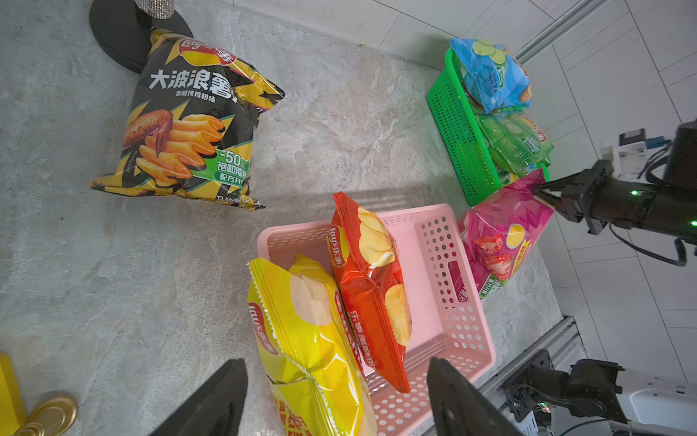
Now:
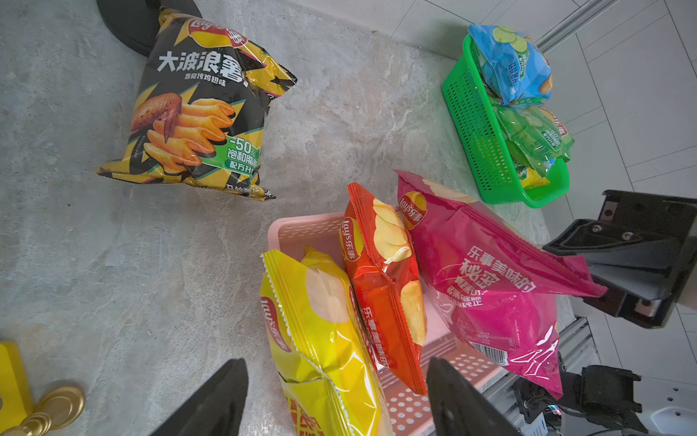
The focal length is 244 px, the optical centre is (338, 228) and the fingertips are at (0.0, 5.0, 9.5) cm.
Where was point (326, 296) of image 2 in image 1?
[310, 301]
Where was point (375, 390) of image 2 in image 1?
[358, 388]
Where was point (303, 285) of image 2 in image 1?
[288, 291]
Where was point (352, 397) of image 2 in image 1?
[335, 396]
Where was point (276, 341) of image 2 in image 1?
[263, 345]
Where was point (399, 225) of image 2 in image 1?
[383, 231]
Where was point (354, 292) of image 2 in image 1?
[341, 296]
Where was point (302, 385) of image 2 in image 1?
[289, 385]
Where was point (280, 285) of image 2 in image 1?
[266, 290]
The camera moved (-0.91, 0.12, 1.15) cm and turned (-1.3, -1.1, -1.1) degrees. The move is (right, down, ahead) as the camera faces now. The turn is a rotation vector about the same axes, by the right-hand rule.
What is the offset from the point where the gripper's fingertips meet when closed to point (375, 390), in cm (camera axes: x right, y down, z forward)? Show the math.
Match in image 1: (358, 388)
Lens distortion: small
With the camera's turn undone = (358, 388) rotated by (1.3, 1.1, 1.1) degrees = (359, 381)
Shift in x = 359 - 375 = -16 px
Pixels from centre = 359 - 338 = 21 px
Depth = (focal length * move right - pixels from centre * move ahead) / shift = (244 * (-0.91) - 21 * 1.15) / (-16) = (-222.04 - 24.15) / (-16) = -246.19 / (-16) = 15.4 cm
Right of the camera: about 2.3 cm
Down from the camera: about 9.5 cm
From the fingertips = (right, down, depth) - fingertips = (2.3, 9.5, 15.4) - (0.0, 5.0, 9.5) = (2.3, 4.5, 5.9) cm
Between the fingers? no
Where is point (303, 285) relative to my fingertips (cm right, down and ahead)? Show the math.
Match in image 1: (288, 291)
Lens distortion: small
With the camera's turn undone = (288, 291) rotated by (1.3, 1.1, 1.1) degrees = (292, 284)
Shift in x = 292 - 303 = -11 px
Pixels from centre = 292 - 338 = -46 px
Depth = (focal length * move right - pixels from centre * move ahead) / shift = (244 * (-0.91) - (-46) * 1.15) / (-11) = (-222.04 - (-52.9)) / (-11) = -169.14 / (-11) = 15.4 cm
Right of the camera: about -2.2 cm
Down from the camera: about 3.4 cm
From the fingertips = (right, down, depth) - fingertips = (-2.2, 3.4, 15.4) - (0.0, 5.0, 9.5) = (-2.2, -1.6, 5.9) cm
Between the fingers? no
